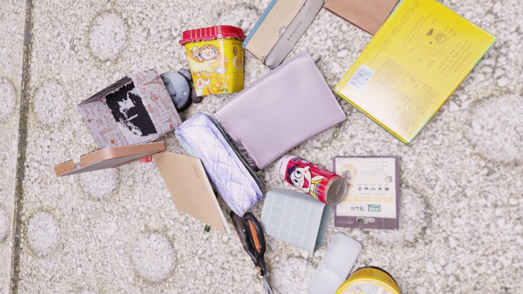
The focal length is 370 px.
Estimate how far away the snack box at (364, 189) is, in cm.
66.7
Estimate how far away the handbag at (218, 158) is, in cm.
68.7
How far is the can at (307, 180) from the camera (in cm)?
67.2
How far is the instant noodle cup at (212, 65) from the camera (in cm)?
73.8
